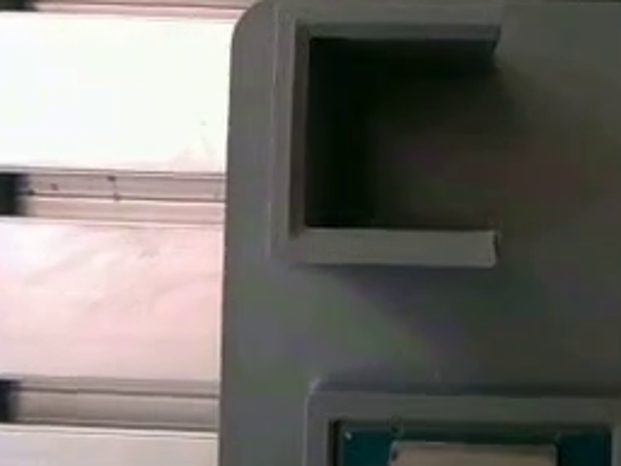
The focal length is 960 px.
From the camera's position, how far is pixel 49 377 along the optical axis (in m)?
0.194

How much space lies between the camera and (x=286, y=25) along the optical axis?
0.469 ft

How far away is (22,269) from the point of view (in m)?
0.194

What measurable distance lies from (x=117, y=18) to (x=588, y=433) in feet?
0.385

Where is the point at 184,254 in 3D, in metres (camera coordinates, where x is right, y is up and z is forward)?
(-0.024, -0.004, 0.190)

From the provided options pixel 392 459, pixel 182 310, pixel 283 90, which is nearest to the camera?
pixel 283 90

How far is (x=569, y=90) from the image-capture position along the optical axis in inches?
6.82

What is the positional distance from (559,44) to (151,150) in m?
0.081

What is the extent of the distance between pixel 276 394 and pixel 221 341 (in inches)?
0.56

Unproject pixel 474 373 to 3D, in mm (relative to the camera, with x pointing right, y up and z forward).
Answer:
(30, -26, 176)

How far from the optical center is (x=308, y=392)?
0.179 meters

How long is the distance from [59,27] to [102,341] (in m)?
0.062

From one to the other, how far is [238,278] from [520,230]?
0.053 metres

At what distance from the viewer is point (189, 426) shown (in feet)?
0.629

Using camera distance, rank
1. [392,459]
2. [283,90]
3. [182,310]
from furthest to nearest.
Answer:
1. [182,310]
2. [392,459]
3. [283,90]

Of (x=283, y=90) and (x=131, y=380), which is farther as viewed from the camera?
(x=131, y=380)

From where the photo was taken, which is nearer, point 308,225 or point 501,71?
point 308,225

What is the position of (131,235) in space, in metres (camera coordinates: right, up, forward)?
(-0.034, 0.000, 0.191)

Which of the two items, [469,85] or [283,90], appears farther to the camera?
[469,85]

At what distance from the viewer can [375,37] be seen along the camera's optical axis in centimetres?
14.4

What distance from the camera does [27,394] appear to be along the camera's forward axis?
0.197 metres

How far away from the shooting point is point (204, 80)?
188 mm
